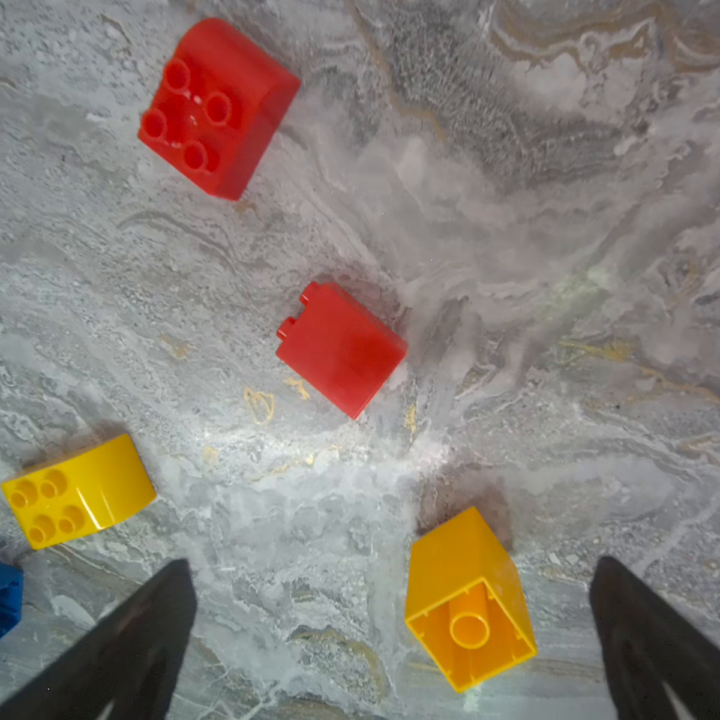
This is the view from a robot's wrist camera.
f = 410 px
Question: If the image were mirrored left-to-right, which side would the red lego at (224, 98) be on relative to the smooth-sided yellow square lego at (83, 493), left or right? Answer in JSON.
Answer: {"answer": "left"}

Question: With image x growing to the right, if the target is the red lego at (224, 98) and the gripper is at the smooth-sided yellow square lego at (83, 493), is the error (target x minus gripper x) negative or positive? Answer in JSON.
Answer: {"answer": "positive"}

